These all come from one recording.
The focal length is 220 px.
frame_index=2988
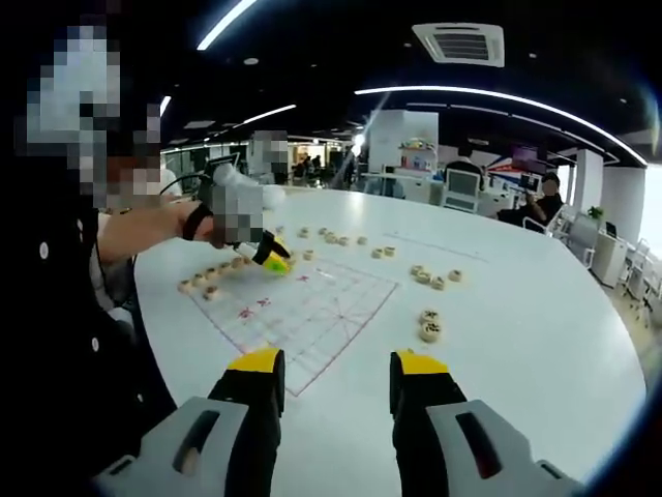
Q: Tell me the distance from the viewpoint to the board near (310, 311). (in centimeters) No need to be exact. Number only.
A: 29
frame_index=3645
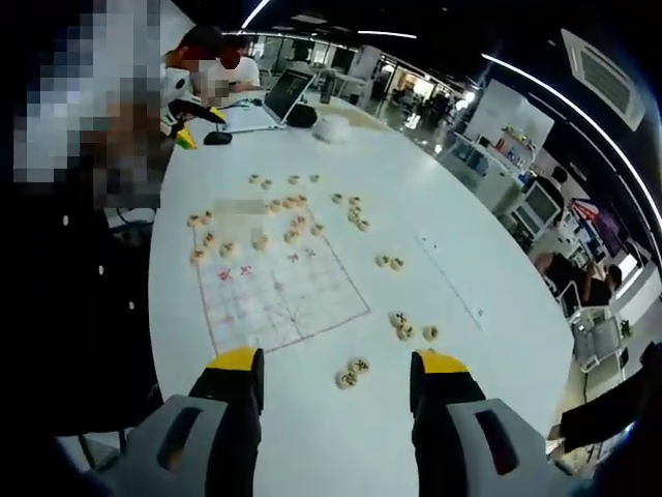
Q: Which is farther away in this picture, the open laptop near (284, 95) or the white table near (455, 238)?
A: open laptop
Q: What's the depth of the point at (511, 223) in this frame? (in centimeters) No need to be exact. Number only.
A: 229
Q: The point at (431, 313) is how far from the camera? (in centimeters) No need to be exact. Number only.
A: 37
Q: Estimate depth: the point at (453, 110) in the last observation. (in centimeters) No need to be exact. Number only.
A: 378
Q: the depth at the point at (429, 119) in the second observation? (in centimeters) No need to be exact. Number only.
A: 429
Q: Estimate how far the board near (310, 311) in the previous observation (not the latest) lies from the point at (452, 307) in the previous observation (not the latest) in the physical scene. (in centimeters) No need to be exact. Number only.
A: 21
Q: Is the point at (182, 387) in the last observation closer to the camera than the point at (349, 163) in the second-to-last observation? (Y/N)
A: Y.
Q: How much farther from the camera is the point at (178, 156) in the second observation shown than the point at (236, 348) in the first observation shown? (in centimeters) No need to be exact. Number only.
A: 28
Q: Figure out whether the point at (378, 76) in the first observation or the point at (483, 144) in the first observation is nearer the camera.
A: point at (378, 76) in the first observation
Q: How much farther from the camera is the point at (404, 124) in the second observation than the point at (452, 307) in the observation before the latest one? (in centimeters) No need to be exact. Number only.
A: 443
